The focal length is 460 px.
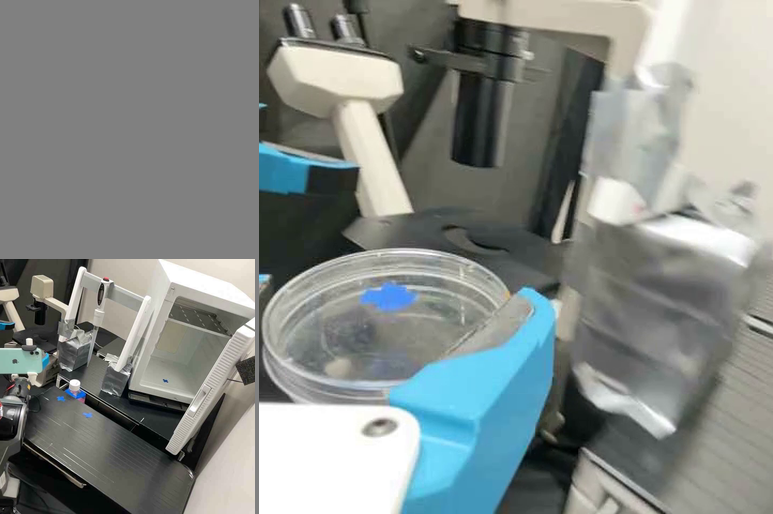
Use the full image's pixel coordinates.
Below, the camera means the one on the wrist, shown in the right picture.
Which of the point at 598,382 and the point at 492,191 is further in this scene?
the point at 492,191

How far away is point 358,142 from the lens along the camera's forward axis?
1.657ft

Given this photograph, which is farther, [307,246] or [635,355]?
[307,246]

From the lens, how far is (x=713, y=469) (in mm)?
271

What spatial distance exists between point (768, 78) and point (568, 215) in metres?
0.51

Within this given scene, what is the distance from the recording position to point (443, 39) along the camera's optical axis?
3.362 ft

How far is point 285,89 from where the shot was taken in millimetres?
495

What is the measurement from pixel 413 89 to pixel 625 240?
2.907 ft

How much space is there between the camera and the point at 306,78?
48.3cm

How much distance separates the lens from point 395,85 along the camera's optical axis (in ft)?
1.80

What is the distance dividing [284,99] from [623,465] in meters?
0.48

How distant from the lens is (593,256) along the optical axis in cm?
31.5

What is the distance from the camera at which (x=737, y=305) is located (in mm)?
280

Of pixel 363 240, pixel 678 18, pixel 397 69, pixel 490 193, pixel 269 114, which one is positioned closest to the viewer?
pixel 678 18

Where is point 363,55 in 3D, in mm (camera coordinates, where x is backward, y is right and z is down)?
(-531, -169, -225)

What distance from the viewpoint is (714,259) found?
26.1 centimetres

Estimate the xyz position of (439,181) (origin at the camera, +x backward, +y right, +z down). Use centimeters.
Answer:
(-120.2, -19.6, -19.4)

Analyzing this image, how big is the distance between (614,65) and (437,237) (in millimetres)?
227

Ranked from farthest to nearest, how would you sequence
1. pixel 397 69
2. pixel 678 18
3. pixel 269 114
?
1. pixel 269 114
2. pixel 397 69
3. pixel 678 18

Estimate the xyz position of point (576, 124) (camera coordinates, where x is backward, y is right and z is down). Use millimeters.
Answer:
(-1131, 147, -322)

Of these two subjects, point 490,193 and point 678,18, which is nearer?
point 678,18

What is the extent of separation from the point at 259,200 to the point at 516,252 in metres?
0.76

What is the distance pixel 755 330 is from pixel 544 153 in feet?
2.86
